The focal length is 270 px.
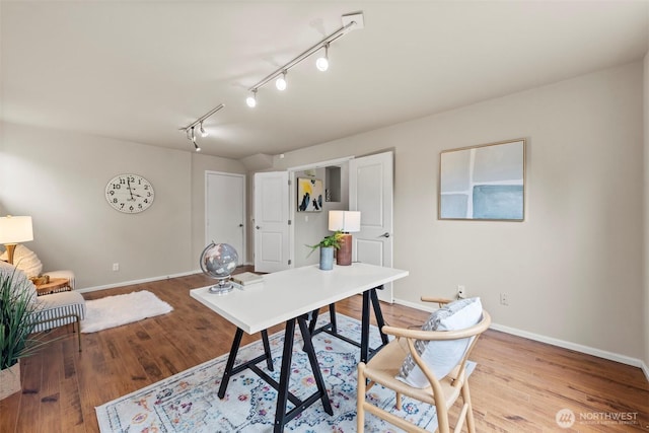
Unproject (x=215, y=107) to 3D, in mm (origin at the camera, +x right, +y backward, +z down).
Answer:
(-1196, -2941, -1190)

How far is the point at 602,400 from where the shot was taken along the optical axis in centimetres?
174

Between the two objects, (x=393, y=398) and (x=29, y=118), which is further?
(x=29, y=118)

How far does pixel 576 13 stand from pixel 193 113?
131 inches

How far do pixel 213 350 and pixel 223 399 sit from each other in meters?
0.73

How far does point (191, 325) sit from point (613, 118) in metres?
4.31

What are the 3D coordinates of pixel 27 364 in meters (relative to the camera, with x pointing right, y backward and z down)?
(-2.37, -2.14, 1.18)

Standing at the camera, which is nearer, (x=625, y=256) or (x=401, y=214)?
(x=625, y=256)

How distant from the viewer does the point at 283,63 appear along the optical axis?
2055 mm

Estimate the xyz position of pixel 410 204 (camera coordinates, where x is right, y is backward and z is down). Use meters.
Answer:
(1.07, -3.36, -0.15)

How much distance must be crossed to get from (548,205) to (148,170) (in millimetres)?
5459

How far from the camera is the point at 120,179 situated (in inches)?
167

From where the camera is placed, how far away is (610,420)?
158 centimetres

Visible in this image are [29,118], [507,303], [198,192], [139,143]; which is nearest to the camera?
[507,303]

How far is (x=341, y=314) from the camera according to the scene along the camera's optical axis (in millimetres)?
3176

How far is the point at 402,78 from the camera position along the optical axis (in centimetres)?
229

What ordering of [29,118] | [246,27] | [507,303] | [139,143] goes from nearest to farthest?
1. [246,27]
2. [507,303]
3. [29,118]
4. [139,143]

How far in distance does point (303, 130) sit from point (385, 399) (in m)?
3.22

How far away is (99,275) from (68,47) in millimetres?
3495

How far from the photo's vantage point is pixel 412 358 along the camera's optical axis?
1190mm

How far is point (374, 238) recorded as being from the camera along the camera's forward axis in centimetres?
364

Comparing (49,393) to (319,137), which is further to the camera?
(319,137)

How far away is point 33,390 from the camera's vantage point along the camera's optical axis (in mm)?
1832
